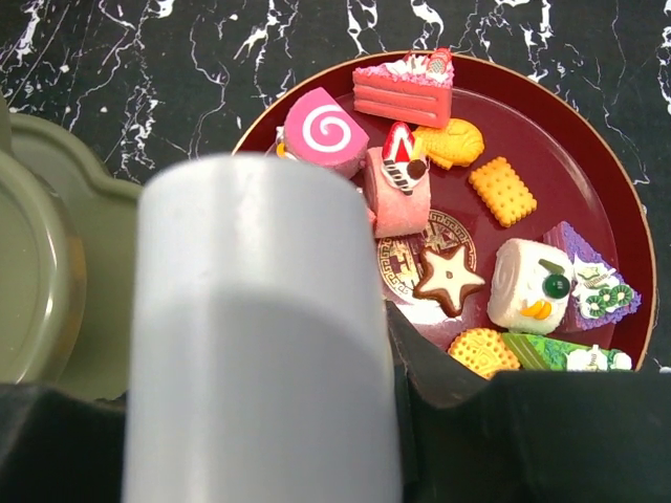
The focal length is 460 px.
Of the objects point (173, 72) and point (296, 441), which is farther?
point (173, 72)

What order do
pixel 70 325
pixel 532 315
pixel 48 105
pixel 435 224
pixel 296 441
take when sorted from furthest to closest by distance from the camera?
1. pixel 48 105
2. pixel 435 224
3. pixel 532 315
4. pixel 70 325
5. pixel 296 441

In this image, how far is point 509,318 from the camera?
275mm

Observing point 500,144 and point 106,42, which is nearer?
point 500,144

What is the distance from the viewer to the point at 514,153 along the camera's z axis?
0.34m

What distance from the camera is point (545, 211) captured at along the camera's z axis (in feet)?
1.08

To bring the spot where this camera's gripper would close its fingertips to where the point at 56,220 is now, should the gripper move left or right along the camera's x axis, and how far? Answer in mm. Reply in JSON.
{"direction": "left", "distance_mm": 108}

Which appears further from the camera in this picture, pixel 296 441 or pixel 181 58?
pixel 181 58

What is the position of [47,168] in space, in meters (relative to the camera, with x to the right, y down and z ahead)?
(-0.204, -0.059, 0.329)

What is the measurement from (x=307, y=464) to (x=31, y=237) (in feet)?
0.56

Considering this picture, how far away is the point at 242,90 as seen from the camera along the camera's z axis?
35.5 cm

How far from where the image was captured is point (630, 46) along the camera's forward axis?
1.213 ft

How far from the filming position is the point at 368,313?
0.301 ft

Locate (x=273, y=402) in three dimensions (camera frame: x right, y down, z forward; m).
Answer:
(-0.010, 0.024, 0.071)

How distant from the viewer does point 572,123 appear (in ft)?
1.07

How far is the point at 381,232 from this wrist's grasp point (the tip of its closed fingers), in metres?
0.16

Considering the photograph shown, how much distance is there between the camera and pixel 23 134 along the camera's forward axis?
1.089 feet

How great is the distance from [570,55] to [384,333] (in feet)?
1.22

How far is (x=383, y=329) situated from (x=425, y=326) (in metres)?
0.22

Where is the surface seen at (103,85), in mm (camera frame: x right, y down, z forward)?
(-178, -128, 355)

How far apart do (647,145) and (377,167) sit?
0.23m

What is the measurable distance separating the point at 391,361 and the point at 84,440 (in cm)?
6.0

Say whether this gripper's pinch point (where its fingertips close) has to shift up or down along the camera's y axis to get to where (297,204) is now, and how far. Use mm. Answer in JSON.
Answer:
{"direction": "up", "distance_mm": 28}

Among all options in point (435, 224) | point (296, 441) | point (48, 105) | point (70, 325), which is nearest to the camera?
point (296, 441)

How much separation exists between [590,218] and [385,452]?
31.3 centimetres

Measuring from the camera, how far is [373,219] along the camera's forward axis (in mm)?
292

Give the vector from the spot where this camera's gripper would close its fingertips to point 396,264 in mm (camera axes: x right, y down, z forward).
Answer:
(45, -10, 167)
